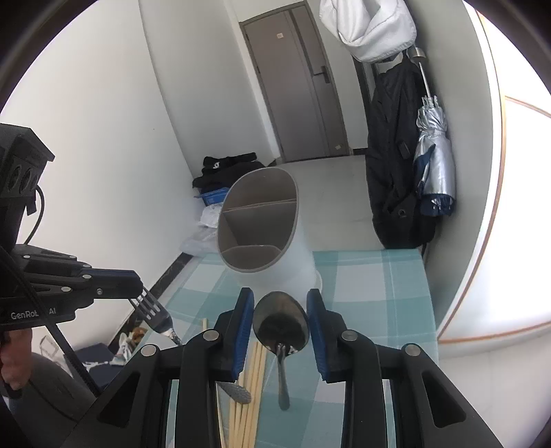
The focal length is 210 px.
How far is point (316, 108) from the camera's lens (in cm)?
202.5

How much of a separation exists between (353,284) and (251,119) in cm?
224.0

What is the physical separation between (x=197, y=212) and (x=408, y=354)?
1447 mm

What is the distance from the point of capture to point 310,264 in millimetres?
264

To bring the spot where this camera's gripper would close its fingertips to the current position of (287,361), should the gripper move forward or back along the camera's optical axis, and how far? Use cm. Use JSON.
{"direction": "forward", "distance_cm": 9.4}

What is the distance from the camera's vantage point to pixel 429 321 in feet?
0.660

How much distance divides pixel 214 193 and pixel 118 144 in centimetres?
70.5

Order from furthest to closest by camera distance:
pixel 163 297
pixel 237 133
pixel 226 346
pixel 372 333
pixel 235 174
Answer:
pixel 237 133 → pixel 235 174 → pixel 163 297 → pixel 372 333 → pixel 226 346

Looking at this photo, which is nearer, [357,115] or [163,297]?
[163,297]

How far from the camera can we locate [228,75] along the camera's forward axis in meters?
1.584

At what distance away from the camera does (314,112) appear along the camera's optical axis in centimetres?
207.0

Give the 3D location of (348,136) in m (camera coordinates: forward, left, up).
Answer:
(2.126, -0.754, 1.158)

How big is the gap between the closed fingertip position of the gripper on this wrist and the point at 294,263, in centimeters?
10.1

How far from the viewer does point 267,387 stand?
19.9 cm

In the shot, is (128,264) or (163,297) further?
(163,297)

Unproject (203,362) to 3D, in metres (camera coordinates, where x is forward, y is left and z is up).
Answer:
(0.061, 0.027, -0.042)

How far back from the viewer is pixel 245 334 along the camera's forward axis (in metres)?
0.087

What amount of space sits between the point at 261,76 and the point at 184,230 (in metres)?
1.996

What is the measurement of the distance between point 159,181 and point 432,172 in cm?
126.7

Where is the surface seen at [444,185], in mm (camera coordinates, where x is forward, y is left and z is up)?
(270, -272, 90)

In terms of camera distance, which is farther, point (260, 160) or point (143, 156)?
point (260, 160)

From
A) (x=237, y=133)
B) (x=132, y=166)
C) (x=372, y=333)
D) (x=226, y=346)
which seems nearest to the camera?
(x=226, y=346)

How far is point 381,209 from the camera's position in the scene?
1.433 ft

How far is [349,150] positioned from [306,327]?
8.183 ft

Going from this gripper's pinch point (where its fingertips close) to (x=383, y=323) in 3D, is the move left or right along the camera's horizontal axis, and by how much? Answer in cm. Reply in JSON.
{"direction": "right", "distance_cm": 12.5}

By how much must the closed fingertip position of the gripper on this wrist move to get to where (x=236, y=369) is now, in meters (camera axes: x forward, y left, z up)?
(-0.062, 0.018, -0.012)

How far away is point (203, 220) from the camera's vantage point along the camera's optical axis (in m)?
1.322
